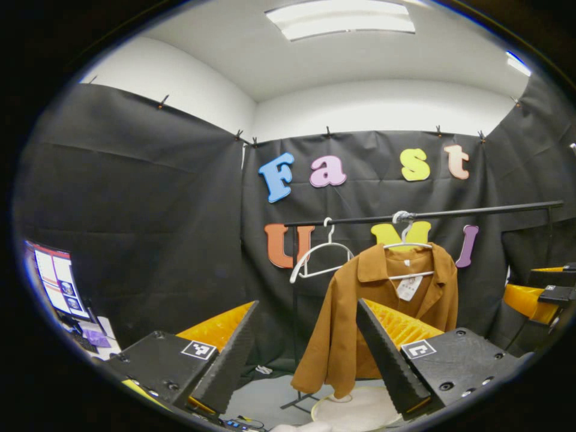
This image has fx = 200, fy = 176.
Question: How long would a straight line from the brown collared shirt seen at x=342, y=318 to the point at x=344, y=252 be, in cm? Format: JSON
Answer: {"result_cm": 59.3}

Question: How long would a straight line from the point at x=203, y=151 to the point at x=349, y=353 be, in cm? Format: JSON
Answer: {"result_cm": 117.0}

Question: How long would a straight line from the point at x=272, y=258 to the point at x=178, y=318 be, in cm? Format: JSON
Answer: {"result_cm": 66.4}

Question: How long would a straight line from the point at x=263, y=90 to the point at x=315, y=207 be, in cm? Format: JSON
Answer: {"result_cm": 181.6}

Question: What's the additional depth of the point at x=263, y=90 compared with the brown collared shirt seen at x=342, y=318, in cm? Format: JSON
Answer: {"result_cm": 141.7}

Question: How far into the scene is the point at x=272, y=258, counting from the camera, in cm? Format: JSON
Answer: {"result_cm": 109.7}

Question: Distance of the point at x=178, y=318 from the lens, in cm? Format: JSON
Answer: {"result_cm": 68.5}

